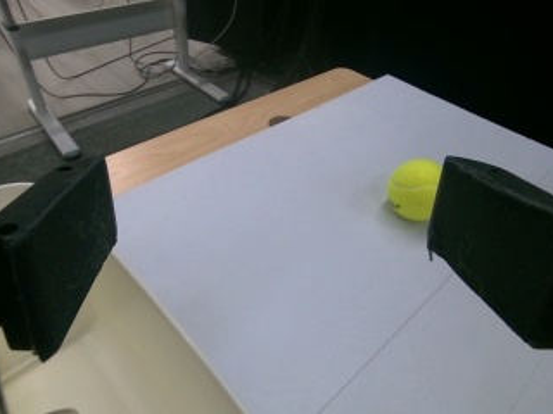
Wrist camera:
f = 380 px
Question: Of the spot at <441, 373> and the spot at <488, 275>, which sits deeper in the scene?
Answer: the spot at <441, 373>

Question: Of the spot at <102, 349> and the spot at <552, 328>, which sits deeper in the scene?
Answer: the spot at <102, 349>

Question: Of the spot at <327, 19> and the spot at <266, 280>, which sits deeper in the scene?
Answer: the spot at <327, 19>

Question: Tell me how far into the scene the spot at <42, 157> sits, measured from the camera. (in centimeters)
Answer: 146.7 cm

